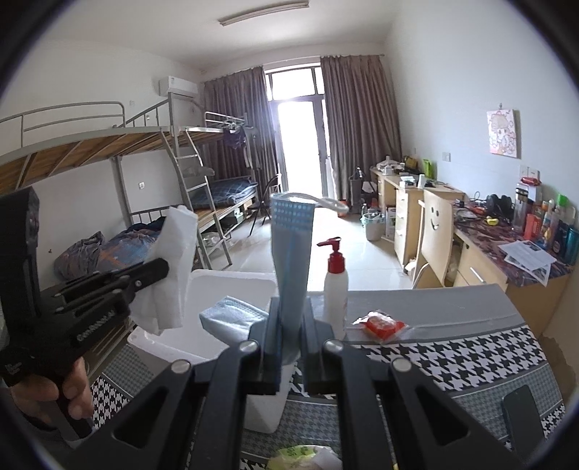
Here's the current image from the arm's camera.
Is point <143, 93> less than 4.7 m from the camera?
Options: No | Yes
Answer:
Yes
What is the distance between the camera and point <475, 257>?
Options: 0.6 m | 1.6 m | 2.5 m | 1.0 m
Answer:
0.6 m
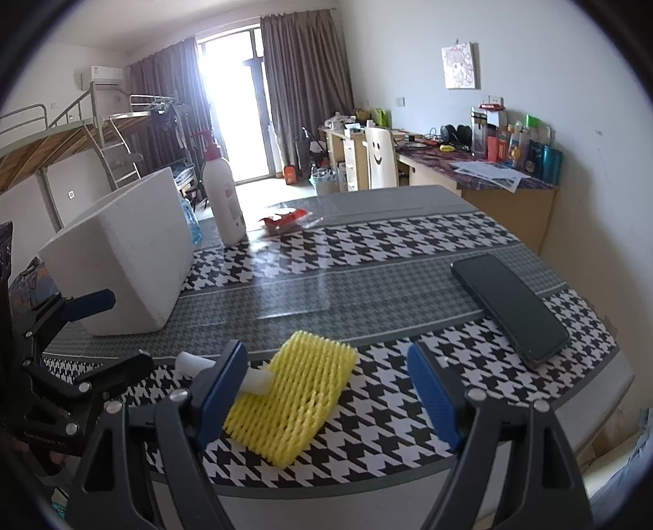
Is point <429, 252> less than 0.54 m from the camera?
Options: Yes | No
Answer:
Yes
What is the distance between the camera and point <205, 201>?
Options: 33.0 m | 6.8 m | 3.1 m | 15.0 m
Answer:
3.1 m
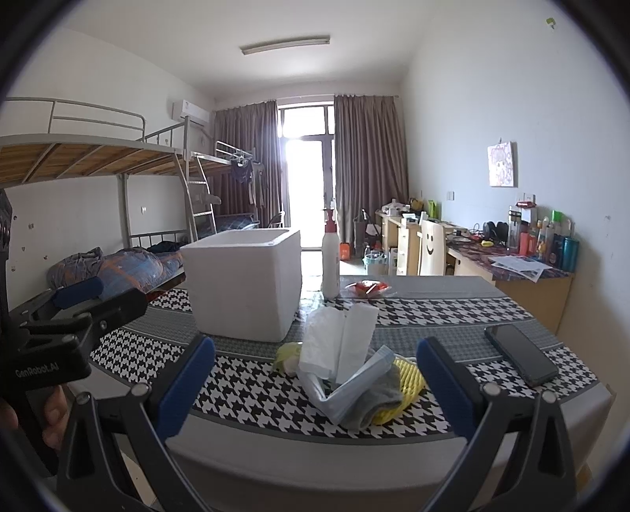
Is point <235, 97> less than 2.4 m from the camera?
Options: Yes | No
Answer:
No
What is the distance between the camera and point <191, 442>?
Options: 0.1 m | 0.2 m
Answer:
0.2 m
